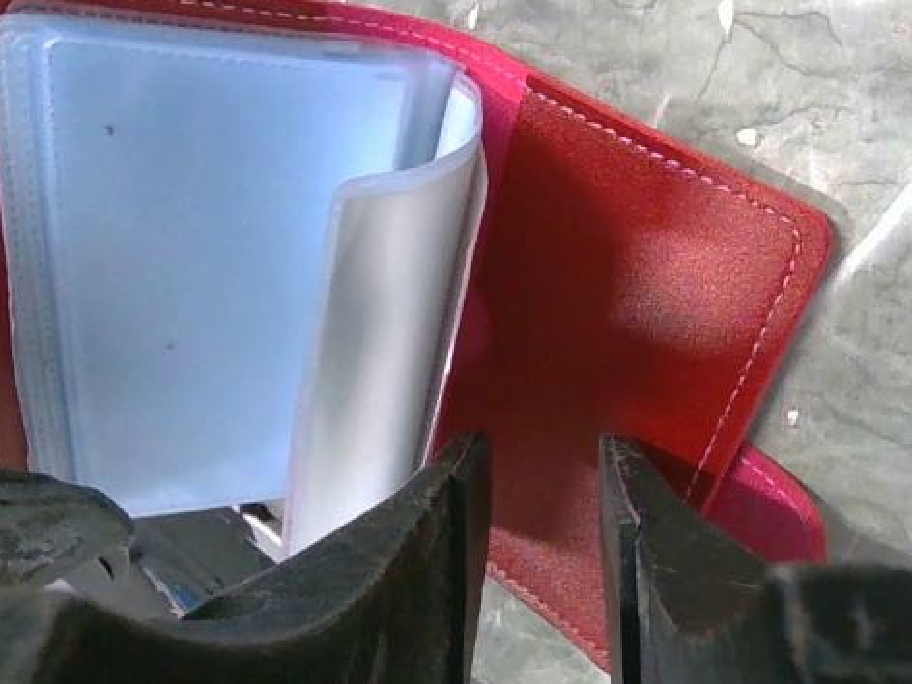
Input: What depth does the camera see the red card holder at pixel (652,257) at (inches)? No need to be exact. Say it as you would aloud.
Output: Five inches
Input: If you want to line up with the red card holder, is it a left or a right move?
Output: Right
